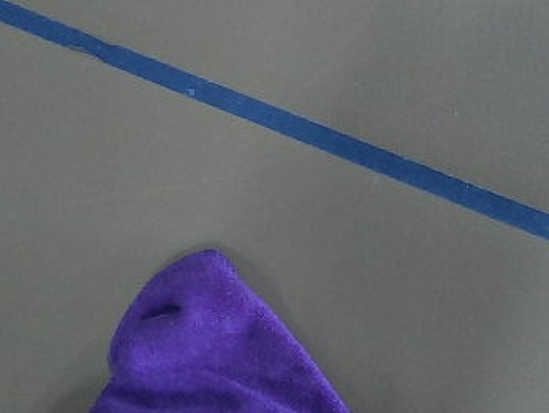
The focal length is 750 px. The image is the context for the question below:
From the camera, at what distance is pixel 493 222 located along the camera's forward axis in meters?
0.303

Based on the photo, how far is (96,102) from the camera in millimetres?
350

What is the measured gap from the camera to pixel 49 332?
1.171 ft

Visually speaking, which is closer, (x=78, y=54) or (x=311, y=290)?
(x=311, y=290)

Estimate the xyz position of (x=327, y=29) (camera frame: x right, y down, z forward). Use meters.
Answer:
(0.023, -0.076, 0.321)

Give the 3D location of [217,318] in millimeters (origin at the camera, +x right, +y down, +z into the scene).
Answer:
(-23, 46, 315)

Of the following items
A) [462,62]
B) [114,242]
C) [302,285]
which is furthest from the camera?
[114,242]

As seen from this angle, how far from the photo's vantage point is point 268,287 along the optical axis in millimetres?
330

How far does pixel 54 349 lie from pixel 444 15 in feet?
0.752

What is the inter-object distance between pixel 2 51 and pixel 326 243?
177 mm

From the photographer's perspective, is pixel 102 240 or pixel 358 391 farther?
pixel 102 240

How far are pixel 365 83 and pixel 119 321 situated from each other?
153 mm

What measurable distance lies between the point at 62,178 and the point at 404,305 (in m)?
0.165

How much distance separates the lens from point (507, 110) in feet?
0.985

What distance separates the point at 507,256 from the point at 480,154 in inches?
1.72

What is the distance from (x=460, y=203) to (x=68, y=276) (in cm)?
18.0

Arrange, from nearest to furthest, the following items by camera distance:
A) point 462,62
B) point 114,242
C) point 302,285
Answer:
point 462,62
point 302,285
point 114,242

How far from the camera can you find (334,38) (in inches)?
12.59

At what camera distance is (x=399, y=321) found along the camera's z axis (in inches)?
12.36

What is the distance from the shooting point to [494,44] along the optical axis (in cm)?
30.1

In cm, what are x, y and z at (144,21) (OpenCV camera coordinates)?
(-5.8, -8.3, 34.3)

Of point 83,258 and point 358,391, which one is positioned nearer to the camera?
point 358,391

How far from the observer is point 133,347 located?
0.320 metres
